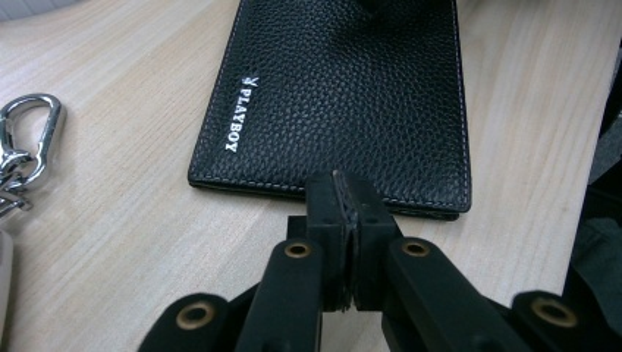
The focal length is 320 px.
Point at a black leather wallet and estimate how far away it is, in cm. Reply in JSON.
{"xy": [338, 94], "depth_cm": 12.5}
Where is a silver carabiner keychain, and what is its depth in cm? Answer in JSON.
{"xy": [22, 165], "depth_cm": 11.5}
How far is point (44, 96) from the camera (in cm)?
13.1
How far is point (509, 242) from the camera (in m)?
0.11
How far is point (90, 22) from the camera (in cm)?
15.9
